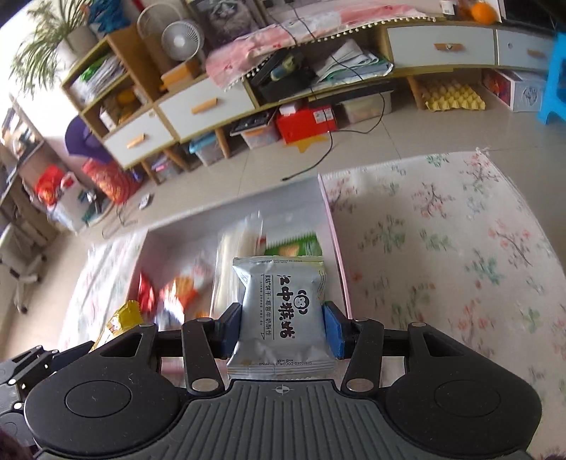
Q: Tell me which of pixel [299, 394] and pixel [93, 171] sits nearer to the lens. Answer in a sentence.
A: It's pixel [299, 394].
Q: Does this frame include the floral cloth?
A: Yes.
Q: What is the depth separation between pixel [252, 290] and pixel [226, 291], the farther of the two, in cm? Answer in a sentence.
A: My estimate is 9.5cm.
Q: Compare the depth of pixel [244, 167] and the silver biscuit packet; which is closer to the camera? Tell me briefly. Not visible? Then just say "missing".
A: The silver biscuit packet.
